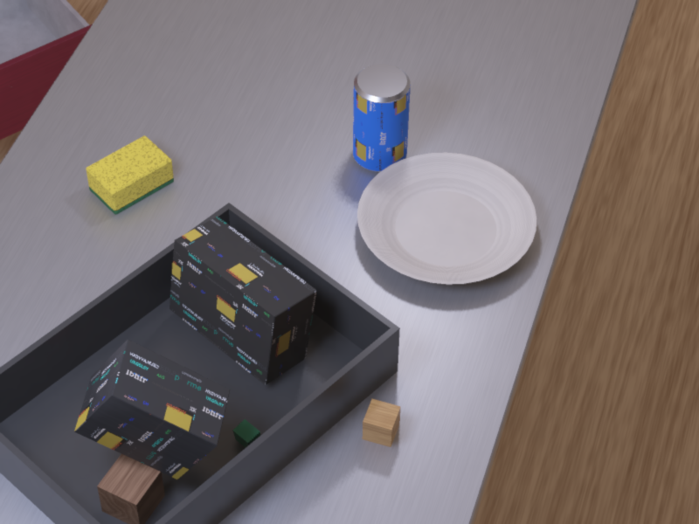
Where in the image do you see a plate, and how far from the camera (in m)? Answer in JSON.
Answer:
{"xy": [446, 218], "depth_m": 1.865}

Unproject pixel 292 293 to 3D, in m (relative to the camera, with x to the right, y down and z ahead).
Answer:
(-0.060, 0.033, 1.653)

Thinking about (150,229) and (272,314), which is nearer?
(272,314)

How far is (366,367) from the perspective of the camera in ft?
5.432

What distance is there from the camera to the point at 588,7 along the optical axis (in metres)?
2.126

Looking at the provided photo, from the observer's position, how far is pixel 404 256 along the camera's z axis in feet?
5.974

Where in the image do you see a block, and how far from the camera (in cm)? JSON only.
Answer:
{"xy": [245, 433], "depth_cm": 163.8}

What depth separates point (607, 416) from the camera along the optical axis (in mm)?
2450

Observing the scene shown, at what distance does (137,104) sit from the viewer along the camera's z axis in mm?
1995

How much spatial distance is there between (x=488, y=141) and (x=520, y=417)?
63.2 cm

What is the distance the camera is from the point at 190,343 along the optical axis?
1741 millimetres

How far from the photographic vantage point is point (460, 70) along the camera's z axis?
6.699 ft

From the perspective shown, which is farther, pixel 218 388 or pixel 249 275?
pixel 249 275

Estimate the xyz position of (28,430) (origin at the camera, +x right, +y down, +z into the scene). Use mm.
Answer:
(-336, 177, 1663)

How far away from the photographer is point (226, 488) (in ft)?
5.134

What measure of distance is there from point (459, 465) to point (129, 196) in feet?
1.705

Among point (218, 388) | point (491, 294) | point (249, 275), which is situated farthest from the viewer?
point (491, 294)

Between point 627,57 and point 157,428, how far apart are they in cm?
172.9

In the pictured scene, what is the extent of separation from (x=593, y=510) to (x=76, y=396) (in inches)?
37.10
